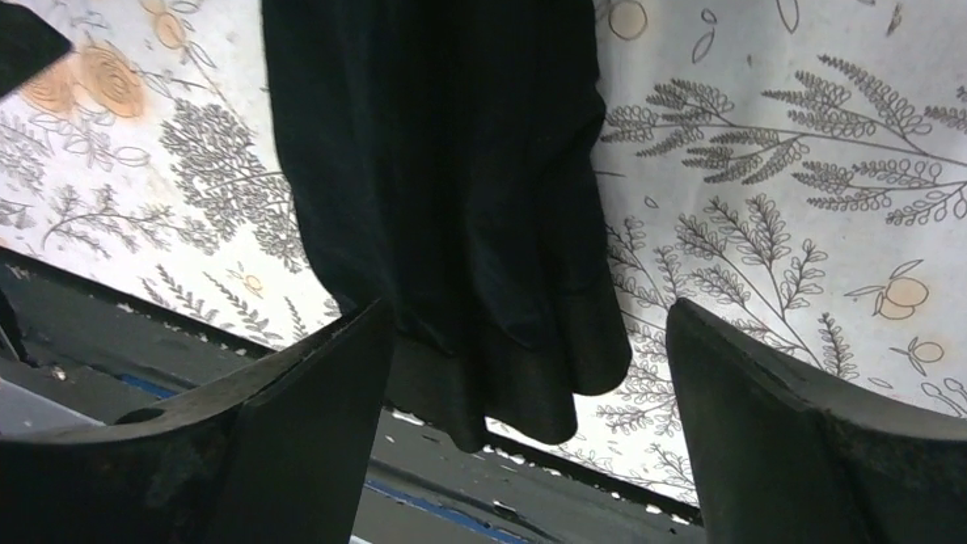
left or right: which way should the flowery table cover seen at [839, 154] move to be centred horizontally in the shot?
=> left
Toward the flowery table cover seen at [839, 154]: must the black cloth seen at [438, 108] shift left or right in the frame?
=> right
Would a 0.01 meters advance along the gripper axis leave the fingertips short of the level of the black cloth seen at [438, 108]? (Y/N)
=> Y
